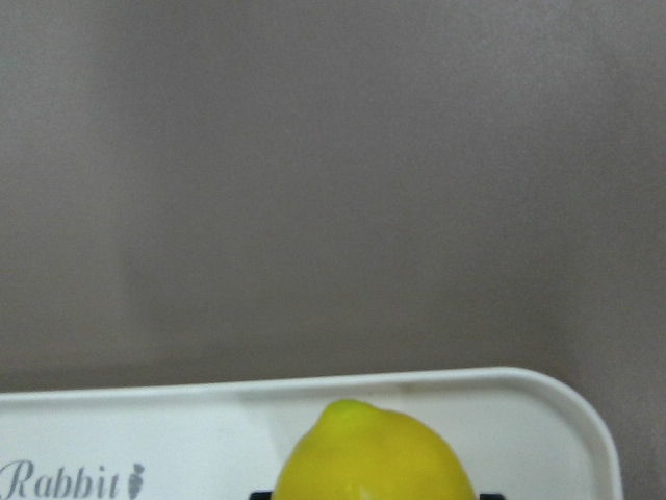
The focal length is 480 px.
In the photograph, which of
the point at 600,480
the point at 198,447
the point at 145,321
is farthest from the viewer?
the point at 145,321

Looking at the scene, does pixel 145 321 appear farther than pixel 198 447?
Yes

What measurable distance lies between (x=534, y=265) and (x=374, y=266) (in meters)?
0.059

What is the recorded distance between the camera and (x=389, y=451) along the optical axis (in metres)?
0.128

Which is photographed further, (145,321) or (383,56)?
(145,321)

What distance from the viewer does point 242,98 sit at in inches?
7.90

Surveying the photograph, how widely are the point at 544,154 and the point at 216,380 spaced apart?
0.160m

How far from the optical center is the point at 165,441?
0.608ft

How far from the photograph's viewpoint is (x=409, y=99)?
0.183 metres

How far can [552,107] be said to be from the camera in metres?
0.170

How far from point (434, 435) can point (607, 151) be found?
0.113 meters

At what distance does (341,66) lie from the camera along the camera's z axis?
18.9 centimetres

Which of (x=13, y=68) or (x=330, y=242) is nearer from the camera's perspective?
(x=330, y=242)

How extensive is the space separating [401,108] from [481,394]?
10.9 centimetres

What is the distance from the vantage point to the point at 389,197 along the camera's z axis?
0.613 ft

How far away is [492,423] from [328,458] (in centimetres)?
7.1

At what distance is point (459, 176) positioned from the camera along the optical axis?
18.0cm

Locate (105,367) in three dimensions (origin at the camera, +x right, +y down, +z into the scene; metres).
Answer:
(-0.106, 0.055, 0.224)

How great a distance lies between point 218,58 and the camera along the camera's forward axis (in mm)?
202

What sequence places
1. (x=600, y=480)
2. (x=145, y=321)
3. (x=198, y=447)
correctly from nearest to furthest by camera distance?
(x=600, y=480) → (x=198, y=447) → (x=145, y=321)

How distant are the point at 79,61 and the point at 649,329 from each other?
259 mm

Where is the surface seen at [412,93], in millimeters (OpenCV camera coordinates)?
(30, -59, 182)

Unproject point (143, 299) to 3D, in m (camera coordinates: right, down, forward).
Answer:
(-0.087, 0.023, 0.219)
